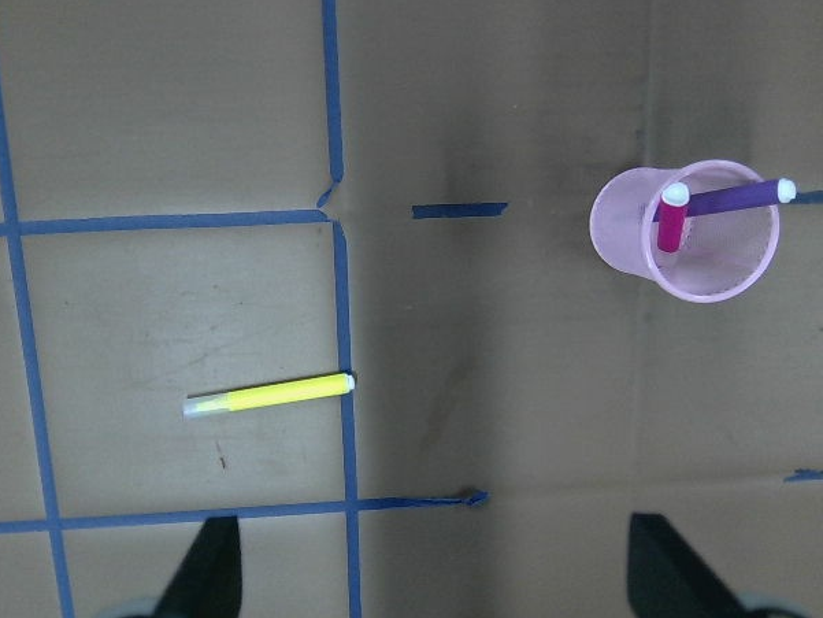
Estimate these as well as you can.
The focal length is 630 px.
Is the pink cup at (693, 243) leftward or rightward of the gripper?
right
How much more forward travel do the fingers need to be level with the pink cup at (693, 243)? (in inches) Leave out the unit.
13.2
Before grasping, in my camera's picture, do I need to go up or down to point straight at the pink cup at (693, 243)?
up
